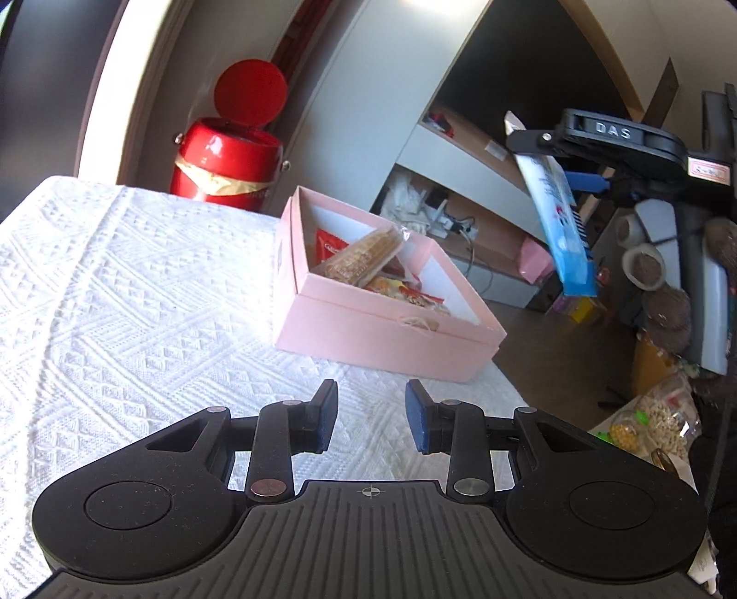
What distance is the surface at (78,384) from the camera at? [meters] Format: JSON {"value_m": 0.138}
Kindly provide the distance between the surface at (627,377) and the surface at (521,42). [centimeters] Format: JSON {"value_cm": 296.9}
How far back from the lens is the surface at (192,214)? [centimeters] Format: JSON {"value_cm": 34.2}
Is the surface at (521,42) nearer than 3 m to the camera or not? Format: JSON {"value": true}
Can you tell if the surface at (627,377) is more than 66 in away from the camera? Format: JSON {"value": true}
